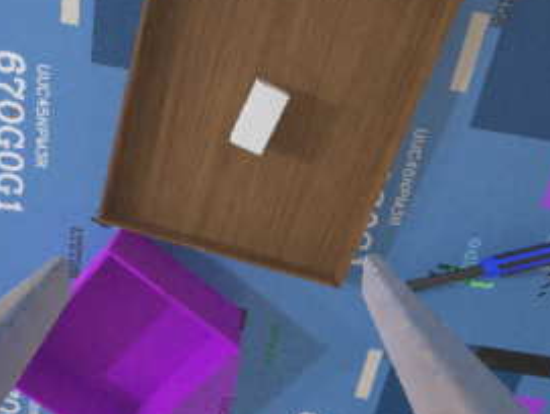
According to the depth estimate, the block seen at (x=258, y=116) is 0.330 metres from the camera.
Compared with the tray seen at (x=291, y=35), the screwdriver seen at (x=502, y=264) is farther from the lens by 0.058 metres.
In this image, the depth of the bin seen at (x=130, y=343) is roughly 0.421 metres.
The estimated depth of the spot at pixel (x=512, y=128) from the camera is 0.373 metres.
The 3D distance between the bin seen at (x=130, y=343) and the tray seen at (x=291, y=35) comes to 0.290 metres.
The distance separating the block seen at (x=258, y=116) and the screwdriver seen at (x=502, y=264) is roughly 0.226 metres.
